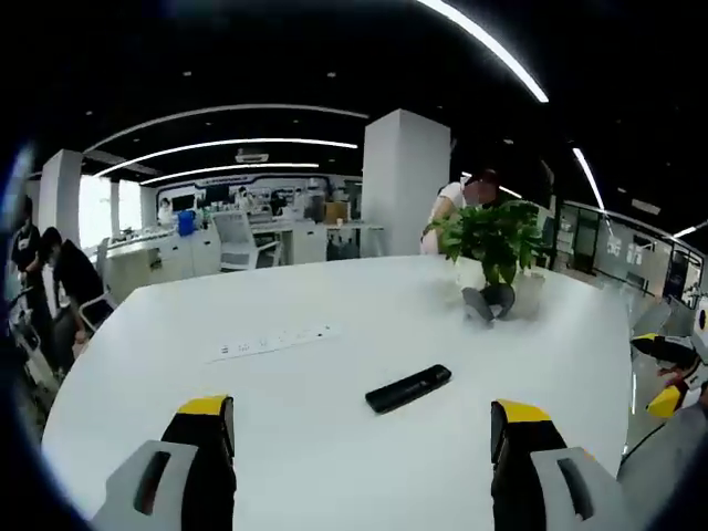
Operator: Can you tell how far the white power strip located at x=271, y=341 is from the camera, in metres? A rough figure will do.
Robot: Approximately 0.44 m.
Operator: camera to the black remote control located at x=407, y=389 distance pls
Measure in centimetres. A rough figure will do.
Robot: Approximately 33 cm.
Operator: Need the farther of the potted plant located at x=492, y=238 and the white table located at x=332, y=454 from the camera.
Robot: The potted plant.
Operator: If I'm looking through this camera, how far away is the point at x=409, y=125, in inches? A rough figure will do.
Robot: Approximately 99 in.
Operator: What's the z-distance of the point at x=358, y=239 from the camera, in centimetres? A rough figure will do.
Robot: Approximately 361 cm.
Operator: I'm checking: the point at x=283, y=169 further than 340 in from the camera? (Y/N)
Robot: N.
